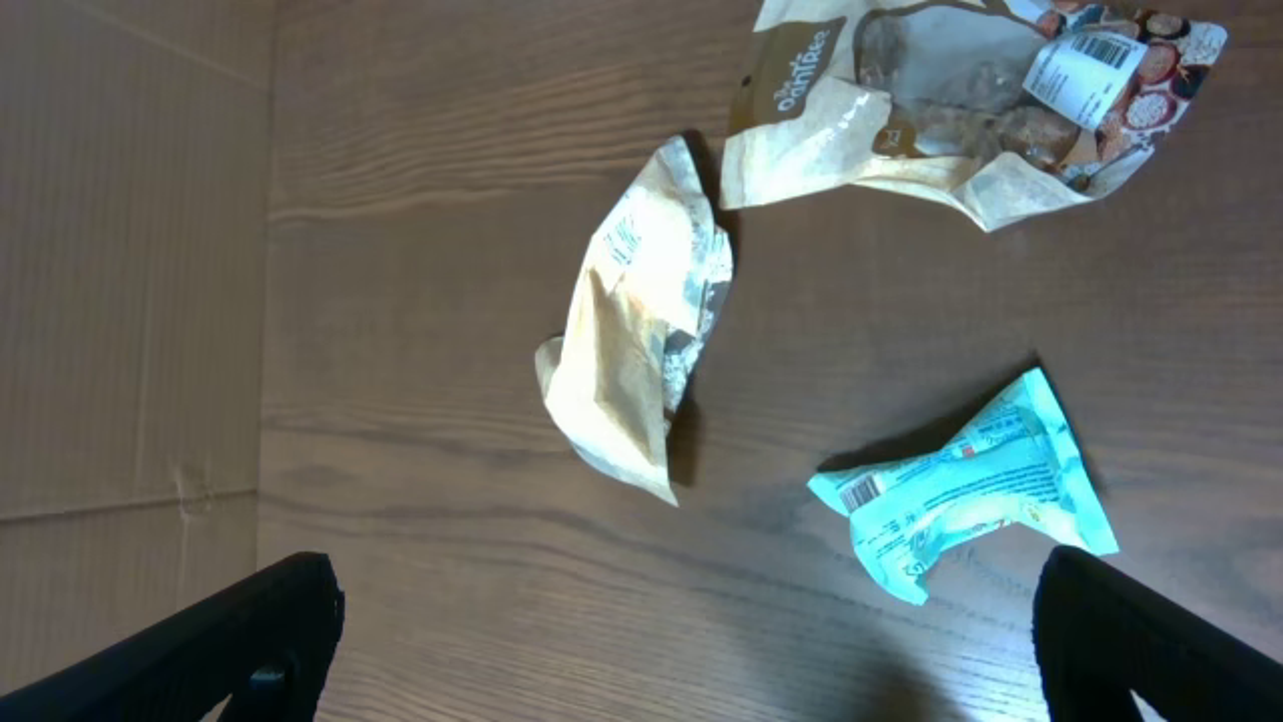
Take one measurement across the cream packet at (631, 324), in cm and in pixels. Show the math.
Physical size ≈ 20.7 cm
Endpoints: (597, 467), (677, 136)
Size in the image = √((677 − 597)² + (467 − 136)²) = 341 px
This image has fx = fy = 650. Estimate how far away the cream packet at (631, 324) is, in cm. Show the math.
Depth = focal length × physical size / size in the image = 650 × 20.7 / 341 = 39.5 cm
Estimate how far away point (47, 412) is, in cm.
49.1
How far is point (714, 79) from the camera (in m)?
0.412
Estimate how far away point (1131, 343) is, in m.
0.309
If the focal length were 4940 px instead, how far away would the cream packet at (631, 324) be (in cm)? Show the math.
Depth = focal length × physical size / size in the image = 4940 × 20.7 / 341 = 299.9 cm
